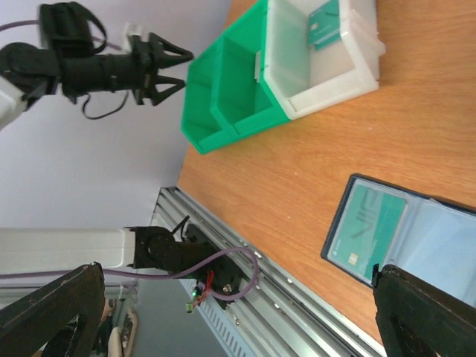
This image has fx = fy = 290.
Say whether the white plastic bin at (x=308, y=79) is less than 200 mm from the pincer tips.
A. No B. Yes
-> A
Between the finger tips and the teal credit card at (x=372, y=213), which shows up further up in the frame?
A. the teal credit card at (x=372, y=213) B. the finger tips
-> A
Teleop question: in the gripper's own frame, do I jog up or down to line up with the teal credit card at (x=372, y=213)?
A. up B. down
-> B
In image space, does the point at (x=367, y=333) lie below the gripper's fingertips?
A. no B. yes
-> B
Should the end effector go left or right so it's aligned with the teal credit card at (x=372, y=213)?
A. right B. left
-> A
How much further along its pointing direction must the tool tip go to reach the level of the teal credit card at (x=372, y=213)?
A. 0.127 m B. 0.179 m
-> B
